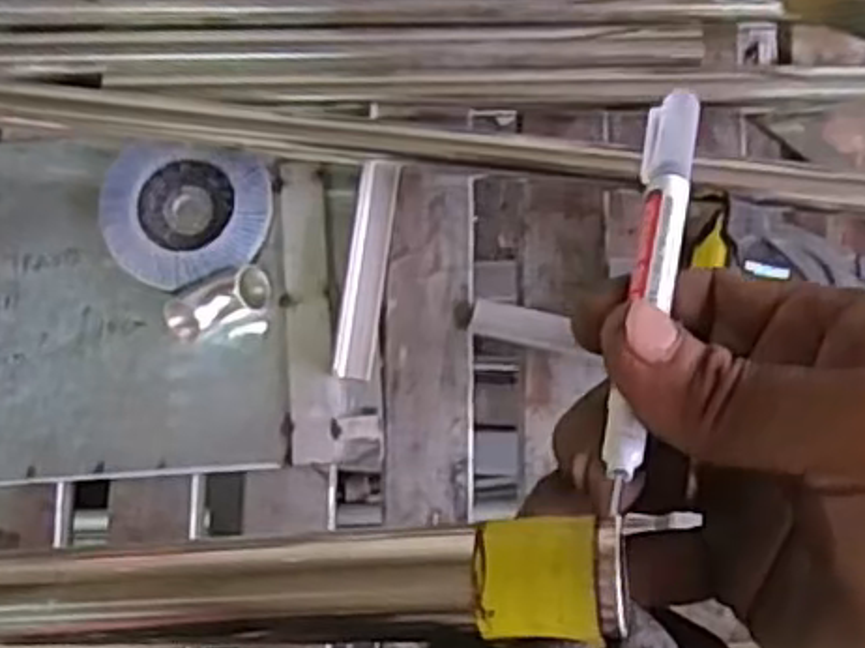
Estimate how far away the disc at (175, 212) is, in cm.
60.2
